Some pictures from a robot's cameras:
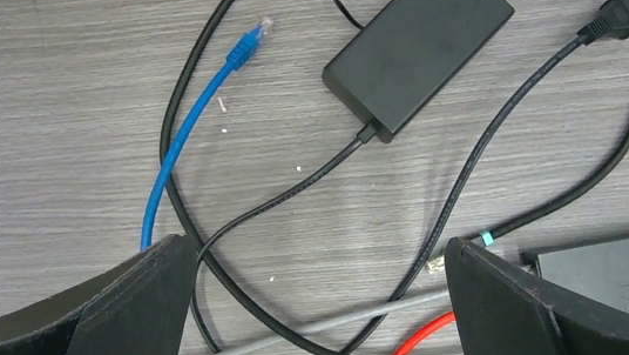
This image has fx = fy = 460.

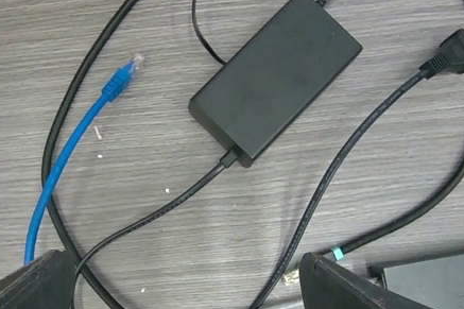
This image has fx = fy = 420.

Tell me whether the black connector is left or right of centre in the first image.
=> Right
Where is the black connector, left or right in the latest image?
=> Right
